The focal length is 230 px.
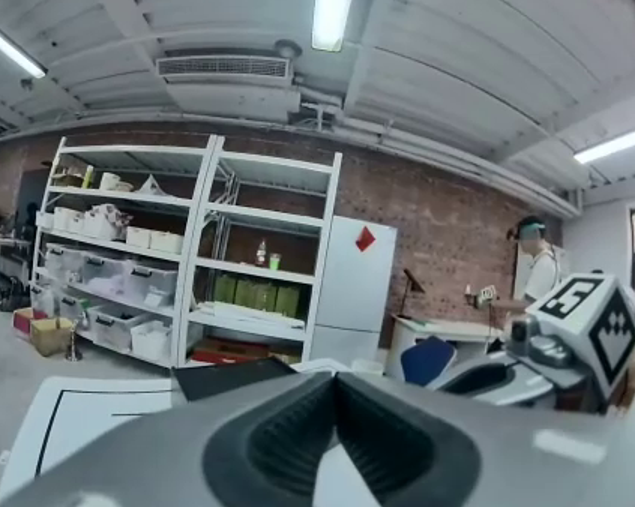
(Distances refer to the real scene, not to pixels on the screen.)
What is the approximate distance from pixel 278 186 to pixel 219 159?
679 millimetres

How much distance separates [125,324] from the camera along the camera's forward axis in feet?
4.686

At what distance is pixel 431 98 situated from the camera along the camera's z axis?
183.2 centimetres

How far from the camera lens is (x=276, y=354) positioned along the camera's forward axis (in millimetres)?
1766

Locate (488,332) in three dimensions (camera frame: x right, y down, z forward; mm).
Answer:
(1743, 804, 1892)

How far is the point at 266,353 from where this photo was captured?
189.4cm

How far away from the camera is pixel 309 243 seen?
227.6 cm

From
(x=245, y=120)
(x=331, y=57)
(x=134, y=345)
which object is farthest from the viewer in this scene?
(x=245, y=120)

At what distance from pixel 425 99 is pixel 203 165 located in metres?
2.145

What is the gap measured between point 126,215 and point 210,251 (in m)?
0.882

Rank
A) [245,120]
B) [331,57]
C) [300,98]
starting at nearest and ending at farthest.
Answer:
[331,57] < [300,98] < [245,120]

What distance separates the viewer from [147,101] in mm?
2351

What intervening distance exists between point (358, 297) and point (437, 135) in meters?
2.199

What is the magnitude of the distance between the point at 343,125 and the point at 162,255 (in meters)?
2.029

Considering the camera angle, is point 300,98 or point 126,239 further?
point 300,98

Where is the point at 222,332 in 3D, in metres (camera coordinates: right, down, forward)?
(-0.952, 0.785, 2.116)

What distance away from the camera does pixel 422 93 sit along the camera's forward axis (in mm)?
1807

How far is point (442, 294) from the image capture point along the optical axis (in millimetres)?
2421

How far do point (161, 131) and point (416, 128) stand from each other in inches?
120.24

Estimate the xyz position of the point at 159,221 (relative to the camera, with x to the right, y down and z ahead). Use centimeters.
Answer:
(-174.6, -36.3, 223.9)

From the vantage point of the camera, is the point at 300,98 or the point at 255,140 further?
the point at 255,140

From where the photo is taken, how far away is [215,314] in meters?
1.635

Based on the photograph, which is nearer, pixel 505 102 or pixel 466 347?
pixel 505 102
